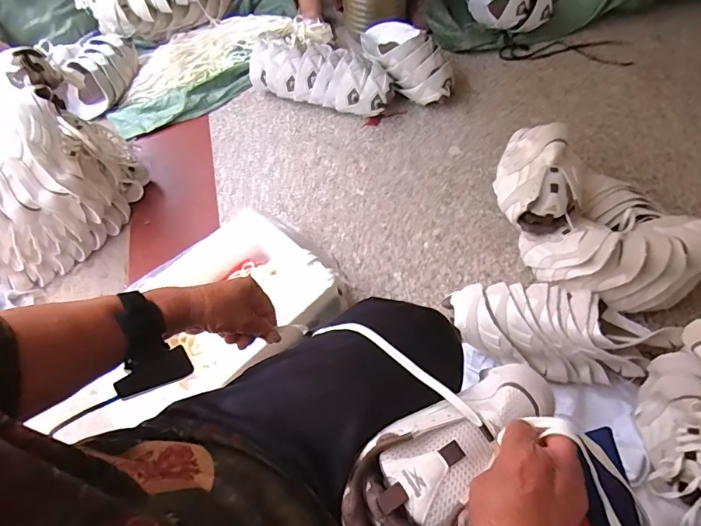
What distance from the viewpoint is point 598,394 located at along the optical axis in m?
0.831

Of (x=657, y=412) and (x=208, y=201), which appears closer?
(x=657, y=412)

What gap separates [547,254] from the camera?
2.958ft

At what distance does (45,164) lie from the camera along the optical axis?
0.889 metres

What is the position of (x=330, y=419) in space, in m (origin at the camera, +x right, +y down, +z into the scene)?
(-0.018, 0.136, 0.393)

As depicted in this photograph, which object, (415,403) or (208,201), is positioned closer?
(415,403)

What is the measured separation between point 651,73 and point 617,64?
9.5 cm

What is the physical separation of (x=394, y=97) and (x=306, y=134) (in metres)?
0.275

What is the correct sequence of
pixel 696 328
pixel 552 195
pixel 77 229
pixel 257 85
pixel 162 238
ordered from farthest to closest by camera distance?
pixel 257 85 → pixel 162 238 → pixel 77 229 → pixel 552 195 → pixel 696 328

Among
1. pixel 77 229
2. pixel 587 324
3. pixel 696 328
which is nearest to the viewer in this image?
pixel 696 328

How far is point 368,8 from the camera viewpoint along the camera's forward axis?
53.52 inches

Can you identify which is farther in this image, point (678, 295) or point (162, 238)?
point (162, 238)

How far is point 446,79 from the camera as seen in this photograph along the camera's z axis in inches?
46.83

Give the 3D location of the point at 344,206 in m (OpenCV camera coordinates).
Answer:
(-0.015, -0.139, 1.109)

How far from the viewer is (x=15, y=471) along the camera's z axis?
192 millimetres

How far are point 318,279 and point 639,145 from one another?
3.061 ft

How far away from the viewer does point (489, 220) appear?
1.056m

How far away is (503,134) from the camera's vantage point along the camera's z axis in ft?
3.906

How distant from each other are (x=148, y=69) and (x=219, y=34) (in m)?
0.244

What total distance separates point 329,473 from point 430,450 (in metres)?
0.088

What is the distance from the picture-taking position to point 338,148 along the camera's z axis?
1210 mm

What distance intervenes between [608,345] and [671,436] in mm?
162

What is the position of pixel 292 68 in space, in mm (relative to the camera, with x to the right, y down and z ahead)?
(-157, -523, 1212)
